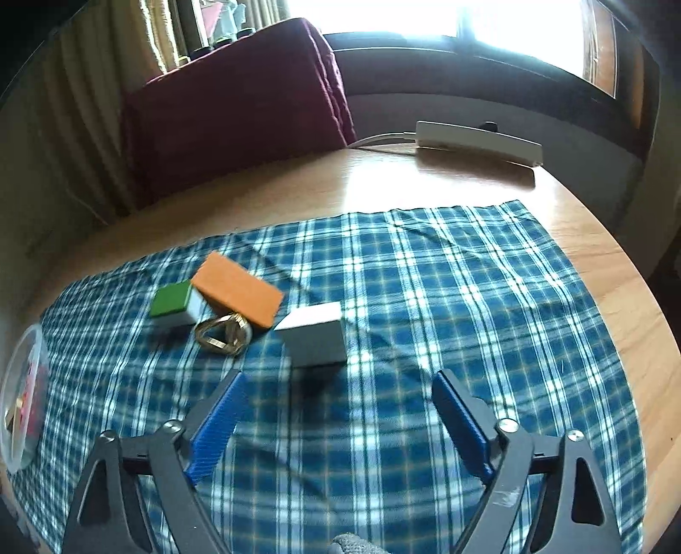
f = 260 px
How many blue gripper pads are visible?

Two blue pads.

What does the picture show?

An open gripper reaches over a table with a plaid cloth, on which lie a few blocks and a gold-coloured ring-like object.

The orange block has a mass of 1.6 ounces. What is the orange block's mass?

The orange block's mass is 1.6 ounces.

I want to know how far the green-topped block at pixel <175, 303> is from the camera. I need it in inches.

From the viewpoint of this photo, the green-topped block at pixel <175, 303> is 6.5 inches away.

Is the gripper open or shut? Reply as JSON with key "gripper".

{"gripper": "open"}

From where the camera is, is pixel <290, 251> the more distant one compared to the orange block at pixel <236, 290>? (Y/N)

Y

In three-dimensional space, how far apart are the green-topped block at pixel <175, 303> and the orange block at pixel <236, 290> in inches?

Measured in 3D, the distance from the green-topped block at pixel <175, 303> to the orange block at pixel <236, 290> is 2.2 inches.

